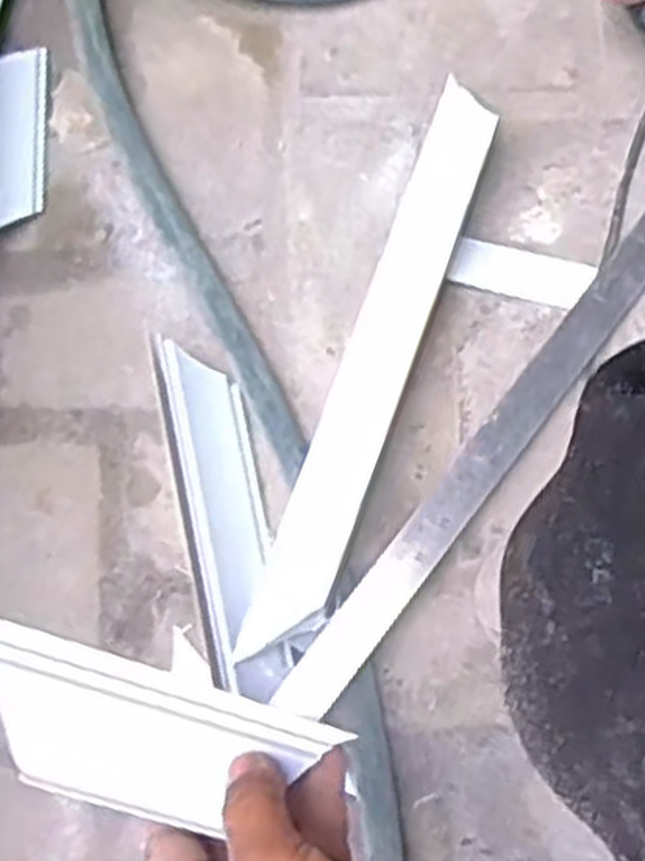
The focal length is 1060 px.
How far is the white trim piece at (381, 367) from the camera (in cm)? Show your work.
Edge pixels: (472, 94), (265, 651)
True size ≈ 39.0 cm
Size in pixels = sqrt((472 - 265)^2 + (651 - 94)^2) = 594 px
Depth = focal length * true size / size in pixels = 1060 * 39.0 / 594 = 69.6 cm
